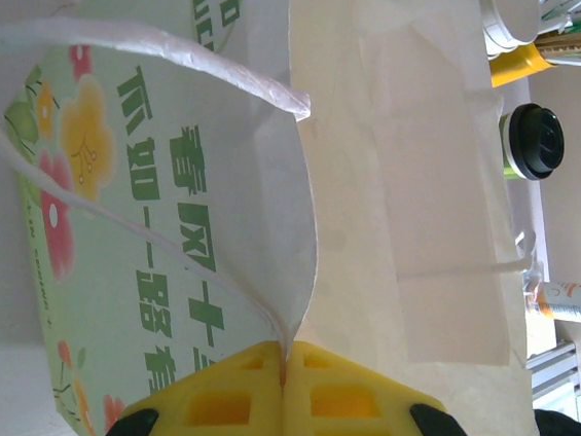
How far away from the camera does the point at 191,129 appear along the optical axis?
0.365 feet

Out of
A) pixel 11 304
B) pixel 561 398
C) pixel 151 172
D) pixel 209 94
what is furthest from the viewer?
pixel 561 398

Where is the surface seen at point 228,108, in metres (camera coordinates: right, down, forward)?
(-0.015, -0.027, 0.099)

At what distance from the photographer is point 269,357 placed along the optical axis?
82mm

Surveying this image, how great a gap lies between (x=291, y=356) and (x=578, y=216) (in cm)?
77.5

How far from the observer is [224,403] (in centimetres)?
7.1

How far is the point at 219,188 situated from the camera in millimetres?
105

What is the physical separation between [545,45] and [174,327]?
0.532 m

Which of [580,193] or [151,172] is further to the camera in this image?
[580,193]

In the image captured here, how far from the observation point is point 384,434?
58mm

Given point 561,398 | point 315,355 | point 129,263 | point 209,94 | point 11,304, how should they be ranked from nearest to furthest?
point 315,355 < point 209,94 < point 129,263 < point 11,304 < point 561,398

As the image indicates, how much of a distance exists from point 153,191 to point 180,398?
0.259ft

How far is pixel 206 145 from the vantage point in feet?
0.352

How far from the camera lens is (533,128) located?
17.69 inches

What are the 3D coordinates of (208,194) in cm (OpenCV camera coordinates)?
(-2.2, -0.6, 10.9)

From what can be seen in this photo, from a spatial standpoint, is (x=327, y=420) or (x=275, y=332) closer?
(x=327, y=420)

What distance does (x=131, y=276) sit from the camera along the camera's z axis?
15.0cm

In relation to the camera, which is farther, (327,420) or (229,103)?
(229,103)

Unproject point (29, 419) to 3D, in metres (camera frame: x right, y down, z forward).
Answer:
(-0.185, 0.142, 0.279)

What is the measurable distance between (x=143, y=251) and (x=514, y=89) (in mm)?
707

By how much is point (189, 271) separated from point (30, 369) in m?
0.242

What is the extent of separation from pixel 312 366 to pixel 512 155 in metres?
0.457

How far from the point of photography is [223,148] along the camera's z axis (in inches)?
4.01
